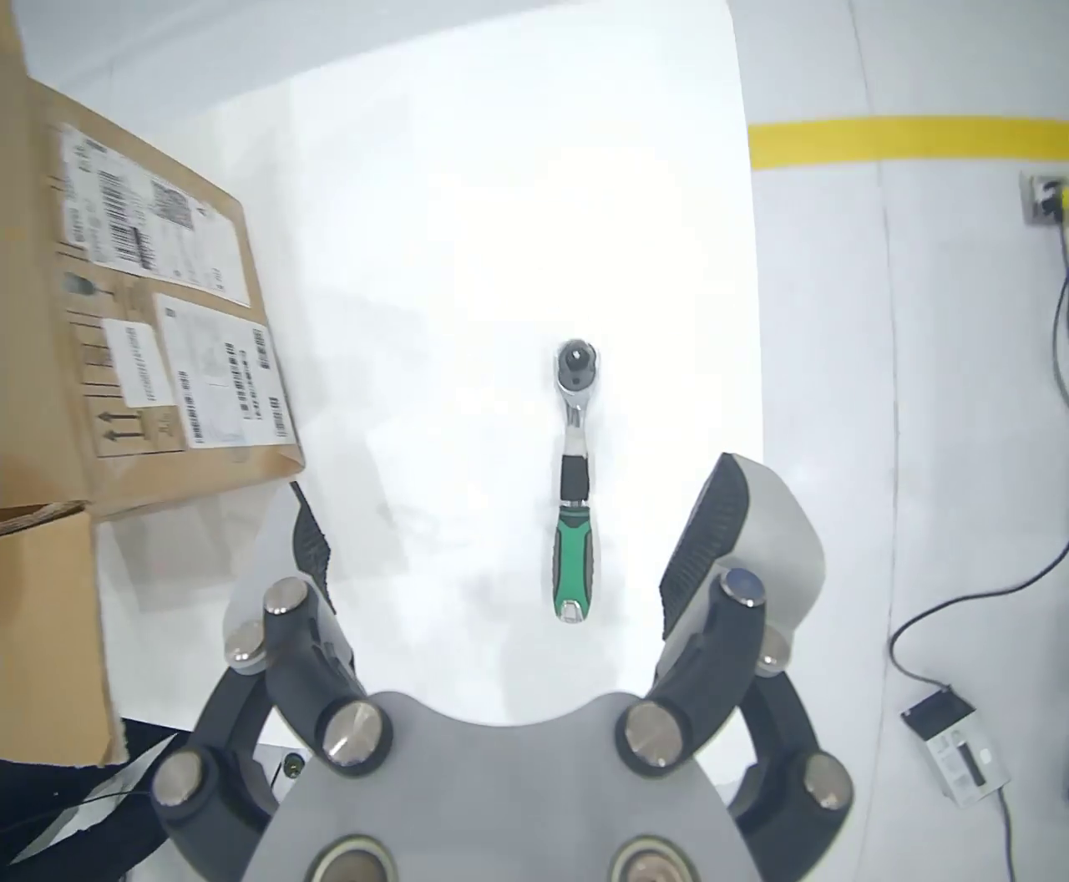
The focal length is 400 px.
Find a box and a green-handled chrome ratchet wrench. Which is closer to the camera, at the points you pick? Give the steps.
Box: pixel (143, 381), depth ≈ 21.7 cm
Green-handled chrome ratchet wrench: pixel (577, 359), depth ≈ 27.4 cm
Comparison: 21.7 < 27.4
Answer: box
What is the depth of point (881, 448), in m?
0.870
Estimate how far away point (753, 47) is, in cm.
81.2
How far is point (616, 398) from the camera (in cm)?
29.5
